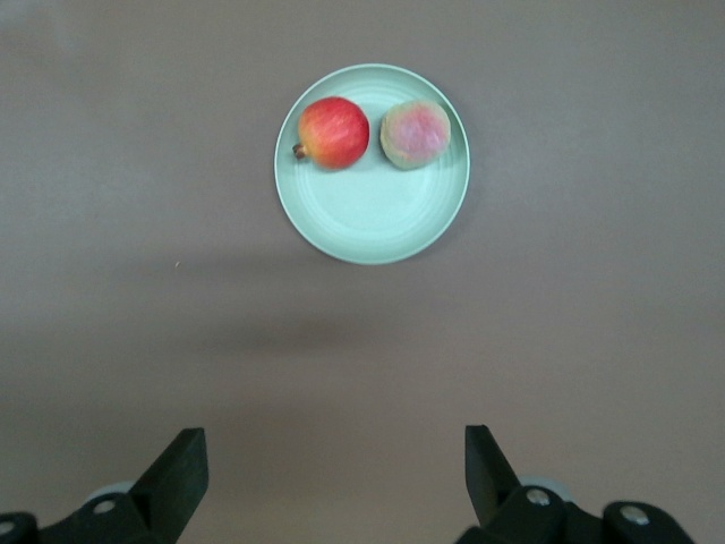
Q1. Guess how far the spot at 433,453 is from the lens. Measure in cm.
A1. 57.8

Q2. Calculate the distance from the spot at 35,290 to the spot at 158,108. Measure in cm.
A2. 29.5

Q3. what depth is the spot at 358,238 at
Measure in cm.
A3. 53.5

Q4. Find the distance between the spot at 158,108 and the camera. Measure in cm.
A4. 53.4

Q5. From where this photo was taken, how far away is the spot at 684,76? Measure in cm.
A5. 49.0

Q6. Give me the direct distance from the spot at 433,453 to the spot at 358,238. Measure in cm.
A6. 30.1

Q7. Give me the depth of the spot at 367,219. Measure in cm.
A7. 53.3

Q8. I want to know how far the spot at 367,219 is from the spot at 684,76. Measure in cm.
A8. 39.2

